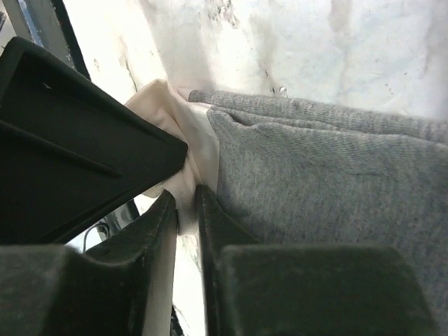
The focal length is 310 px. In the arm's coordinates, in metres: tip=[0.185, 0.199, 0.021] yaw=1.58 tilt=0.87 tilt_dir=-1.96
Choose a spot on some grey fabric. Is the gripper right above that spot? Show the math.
Grey fabric: pixel (313, 172)
Going straight down, the gripper lands at: (205, 182)
Error right in the image ≈ 0.056 m
Error up in the image ≈ 0.040 m
Image right, in the arm's axes = (cos(yaw), sin(yaw)) = (cos(1.58), sin(1.58)) = (-0.009, 1.000)
Image up, in the arm's axes = (-sin(yaw), cos(yaw)) = (-1.000, -0.009)
Move = error right × image right + error up × image up = 0.056 × (-0.009, 1.000) + 0.040 × (-1.000, -0.009) = (-0.041, 0.056) m
New position = tip + move = (0.185, 0.199) + (-0.041, 0.056) = (0.144, 0.255) m
Length of the move = √((-0.041)² + 0.056²) = 0.069 m
Lined up (within 0.02 m)? 0.069 ≥ 0.02, so no
